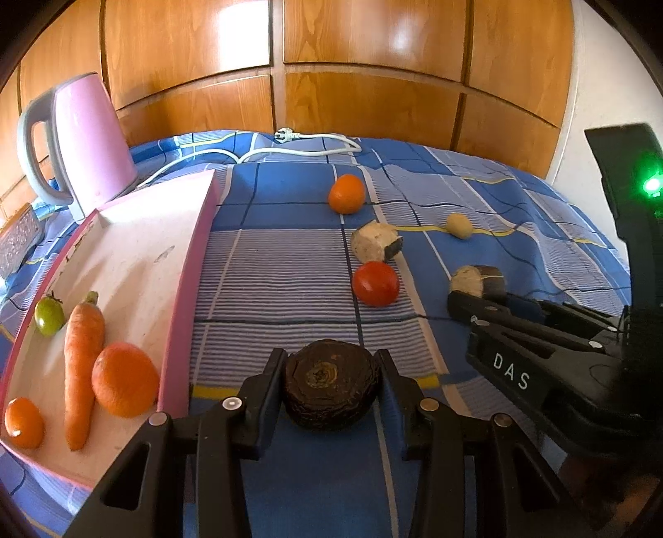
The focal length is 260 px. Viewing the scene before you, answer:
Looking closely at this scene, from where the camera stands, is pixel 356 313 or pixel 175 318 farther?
pixel 356 313

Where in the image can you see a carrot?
(83, 368)

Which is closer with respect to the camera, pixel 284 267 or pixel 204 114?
pixel 284 267

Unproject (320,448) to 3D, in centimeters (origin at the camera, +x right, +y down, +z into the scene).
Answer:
(-0.4, 7.2, 9.8)

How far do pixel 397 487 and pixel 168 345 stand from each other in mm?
119

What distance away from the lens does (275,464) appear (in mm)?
91

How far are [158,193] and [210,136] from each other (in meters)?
0.244

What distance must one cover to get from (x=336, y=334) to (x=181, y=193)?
0.241 m

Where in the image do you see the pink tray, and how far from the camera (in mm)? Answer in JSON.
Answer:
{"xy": [189, 265], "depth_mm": 141}

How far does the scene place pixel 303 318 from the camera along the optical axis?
0.150 metres

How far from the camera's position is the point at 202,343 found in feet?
0.436

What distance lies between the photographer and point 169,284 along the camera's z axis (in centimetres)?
16.1

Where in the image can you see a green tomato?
[49,317]

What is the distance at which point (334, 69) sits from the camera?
1.113 ft

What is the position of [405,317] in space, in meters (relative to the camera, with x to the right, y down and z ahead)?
(0.047, 0.018, 0.153)

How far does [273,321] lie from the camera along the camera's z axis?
0.147 m

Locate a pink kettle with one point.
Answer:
[89, 141]

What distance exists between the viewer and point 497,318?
0.327 feet

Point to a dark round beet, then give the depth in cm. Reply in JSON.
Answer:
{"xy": [330, 385], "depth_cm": 9.3}

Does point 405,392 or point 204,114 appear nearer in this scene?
point 405,392

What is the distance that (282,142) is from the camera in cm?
41.4

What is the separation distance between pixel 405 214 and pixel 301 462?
0.773 ft
